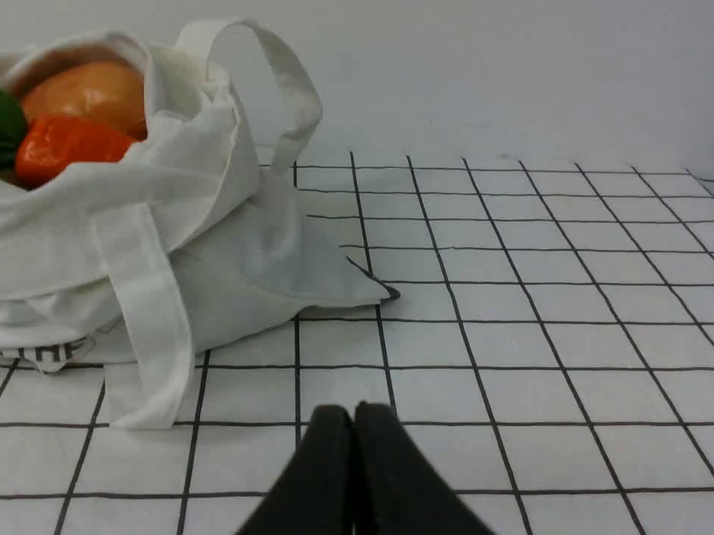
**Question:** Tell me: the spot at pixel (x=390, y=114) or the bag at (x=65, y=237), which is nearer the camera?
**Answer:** The bag at (x=65, y=237)

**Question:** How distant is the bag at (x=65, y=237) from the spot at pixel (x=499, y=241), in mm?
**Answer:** 314 mm

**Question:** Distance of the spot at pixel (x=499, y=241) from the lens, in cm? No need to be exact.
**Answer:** 50 cm

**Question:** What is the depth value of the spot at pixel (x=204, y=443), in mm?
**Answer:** 320 mm

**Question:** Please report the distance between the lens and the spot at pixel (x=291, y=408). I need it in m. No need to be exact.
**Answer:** 0.35 m

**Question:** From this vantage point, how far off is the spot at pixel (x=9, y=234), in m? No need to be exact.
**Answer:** 0.28 m

